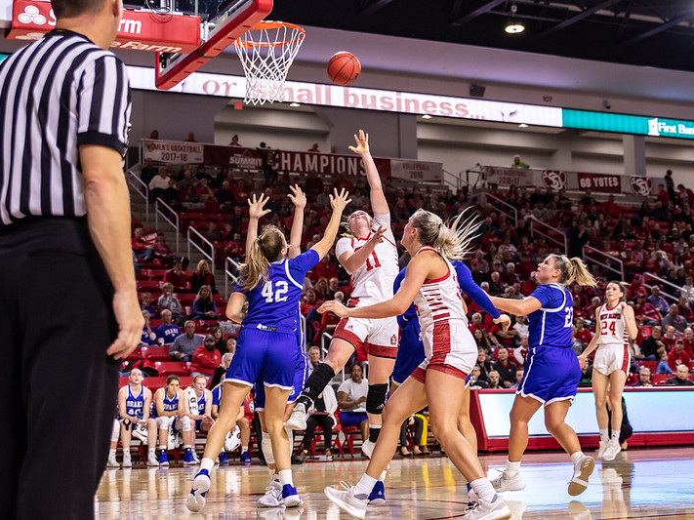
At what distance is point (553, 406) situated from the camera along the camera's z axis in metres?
7.40

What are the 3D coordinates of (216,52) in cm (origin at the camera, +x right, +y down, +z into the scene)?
(-137, -217, 867)

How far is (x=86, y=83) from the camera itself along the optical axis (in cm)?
236

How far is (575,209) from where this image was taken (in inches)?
1102

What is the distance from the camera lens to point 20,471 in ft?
7.27

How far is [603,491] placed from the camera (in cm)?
719

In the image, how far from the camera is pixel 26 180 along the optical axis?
2.35 metres

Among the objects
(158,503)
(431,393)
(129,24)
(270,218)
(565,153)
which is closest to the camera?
(431,393)

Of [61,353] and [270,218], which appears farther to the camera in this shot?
[270,218]

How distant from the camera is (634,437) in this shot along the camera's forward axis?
47.6 feet

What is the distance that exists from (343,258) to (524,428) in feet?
7.26

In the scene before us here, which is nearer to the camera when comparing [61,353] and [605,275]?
[61,353]

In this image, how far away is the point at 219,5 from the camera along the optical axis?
8626 millimetres

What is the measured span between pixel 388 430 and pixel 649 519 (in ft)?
5.60

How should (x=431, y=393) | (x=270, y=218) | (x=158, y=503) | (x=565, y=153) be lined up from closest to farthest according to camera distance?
(x=431, y=393), (x=158, y=503), (x=270, y=218), (x=565, y=153)

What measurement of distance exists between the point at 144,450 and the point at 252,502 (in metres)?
6.45

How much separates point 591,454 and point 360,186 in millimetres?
12731

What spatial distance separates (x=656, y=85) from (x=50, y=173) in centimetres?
2828

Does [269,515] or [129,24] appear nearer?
[269,515]

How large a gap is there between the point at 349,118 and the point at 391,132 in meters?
1.45

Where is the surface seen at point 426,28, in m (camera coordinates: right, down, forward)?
(2.25, -6.58, 23.68)

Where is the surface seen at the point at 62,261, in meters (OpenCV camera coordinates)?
(-0.78, 0.01, 2.28)

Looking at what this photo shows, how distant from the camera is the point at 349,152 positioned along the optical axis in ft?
89.1
